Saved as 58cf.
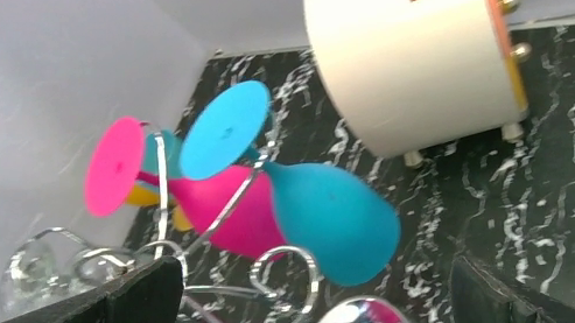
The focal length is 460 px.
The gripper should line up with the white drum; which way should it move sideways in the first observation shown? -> right
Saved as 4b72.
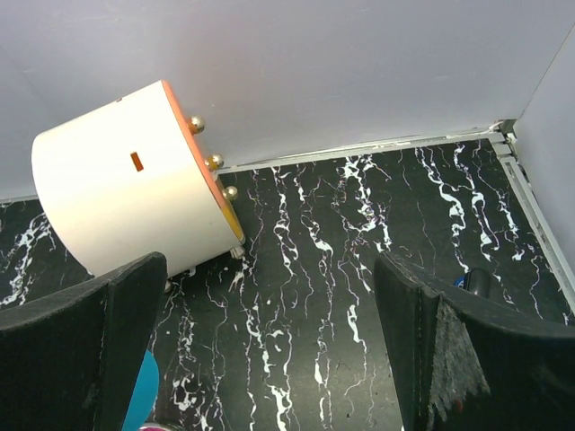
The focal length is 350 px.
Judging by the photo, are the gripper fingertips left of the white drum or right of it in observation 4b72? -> right
